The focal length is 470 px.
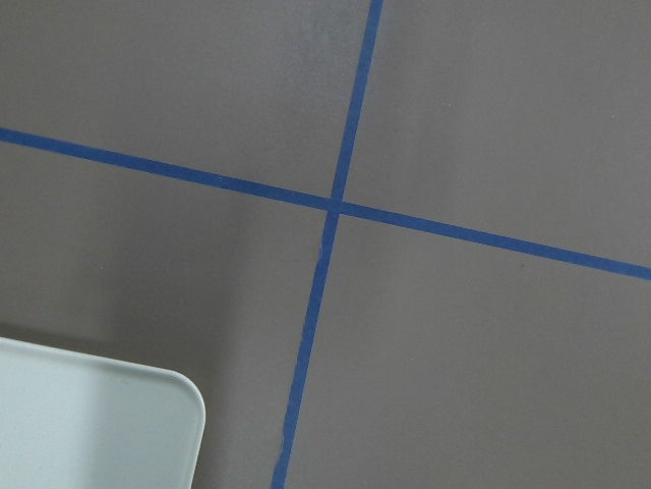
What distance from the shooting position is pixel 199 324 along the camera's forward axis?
36.6cm

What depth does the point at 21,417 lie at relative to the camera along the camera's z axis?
1.135 ft

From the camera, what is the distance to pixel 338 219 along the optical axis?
38.2cm

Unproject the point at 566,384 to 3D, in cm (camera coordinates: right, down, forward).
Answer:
(20.1, 11.8, 39.1)

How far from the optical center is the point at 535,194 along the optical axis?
1.308ft

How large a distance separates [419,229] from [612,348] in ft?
0.639

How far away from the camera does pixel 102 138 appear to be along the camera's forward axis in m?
0.368

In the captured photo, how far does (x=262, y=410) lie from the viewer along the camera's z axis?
36.6cm

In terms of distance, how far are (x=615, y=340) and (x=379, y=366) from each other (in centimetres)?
20.5

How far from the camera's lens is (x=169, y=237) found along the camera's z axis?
0.368 meters

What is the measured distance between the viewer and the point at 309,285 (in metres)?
0.376

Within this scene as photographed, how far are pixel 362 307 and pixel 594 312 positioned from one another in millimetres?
199

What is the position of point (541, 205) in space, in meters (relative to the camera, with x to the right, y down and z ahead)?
(0.183, -0.032, 0.399)

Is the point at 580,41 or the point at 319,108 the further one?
the point at 580,41

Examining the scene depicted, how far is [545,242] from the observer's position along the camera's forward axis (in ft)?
1.303

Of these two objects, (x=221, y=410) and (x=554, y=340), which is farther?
(x=554, y=340)

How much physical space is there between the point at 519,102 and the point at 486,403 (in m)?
0.255

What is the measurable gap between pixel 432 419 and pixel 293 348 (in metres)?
0.126

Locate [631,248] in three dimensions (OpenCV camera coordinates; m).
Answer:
(0.264, 0.005, 0.404)

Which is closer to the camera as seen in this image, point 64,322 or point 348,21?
point 64,322

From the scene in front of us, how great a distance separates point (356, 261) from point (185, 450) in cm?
19.5
